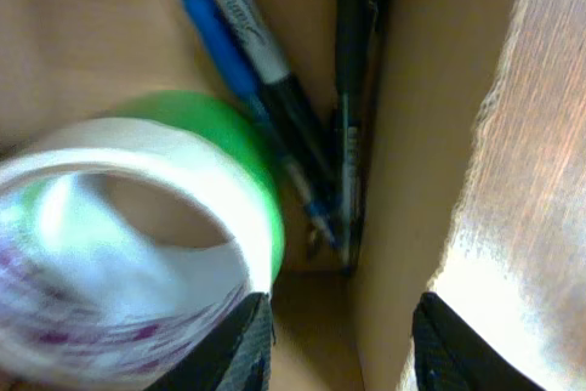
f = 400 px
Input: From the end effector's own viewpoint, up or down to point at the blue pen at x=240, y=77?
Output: up
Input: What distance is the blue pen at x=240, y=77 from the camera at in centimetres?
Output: 16.5 cm
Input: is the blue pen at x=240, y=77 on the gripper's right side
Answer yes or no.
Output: no
